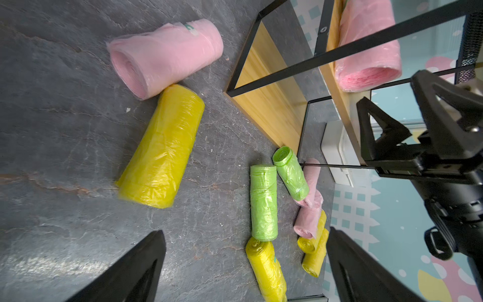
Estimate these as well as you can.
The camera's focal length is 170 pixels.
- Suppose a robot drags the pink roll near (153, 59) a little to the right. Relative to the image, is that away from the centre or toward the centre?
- toward the centre
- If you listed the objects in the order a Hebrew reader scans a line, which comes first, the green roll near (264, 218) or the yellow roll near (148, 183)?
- the green roll
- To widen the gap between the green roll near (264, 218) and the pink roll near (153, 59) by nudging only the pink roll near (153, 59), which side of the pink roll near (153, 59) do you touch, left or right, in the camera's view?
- right
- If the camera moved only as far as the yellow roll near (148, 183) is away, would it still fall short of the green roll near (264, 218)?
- yes
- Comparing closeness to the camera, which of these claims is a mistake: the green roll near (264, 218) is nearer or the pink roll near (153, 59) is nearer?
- the green roll is nearer
